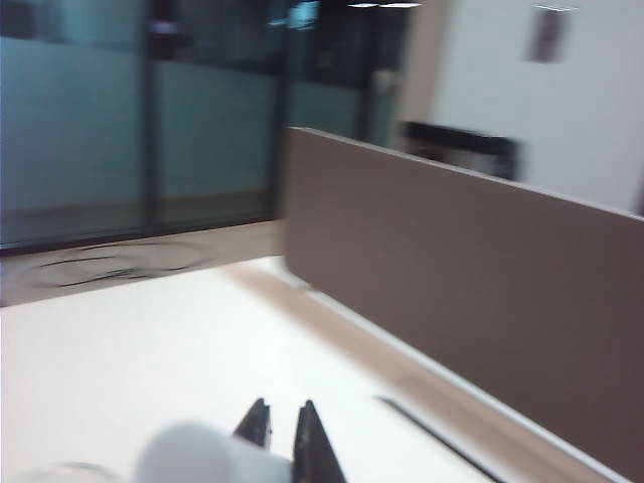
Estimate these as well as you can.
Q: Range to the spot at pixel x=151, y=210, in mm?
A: 2990 millimetres
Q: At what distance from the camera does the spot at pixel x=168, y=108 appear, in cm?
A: 284.9 centimetres
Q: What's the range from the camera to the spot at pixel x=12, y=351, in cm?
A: 66.7 centimetres
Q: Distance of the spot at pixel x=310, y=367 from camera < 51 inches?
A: yes
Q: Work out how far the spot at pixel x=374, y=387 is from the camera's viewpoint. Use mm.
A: 717 millimetres
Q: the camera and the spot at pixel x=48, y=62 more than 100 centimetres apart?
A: yes
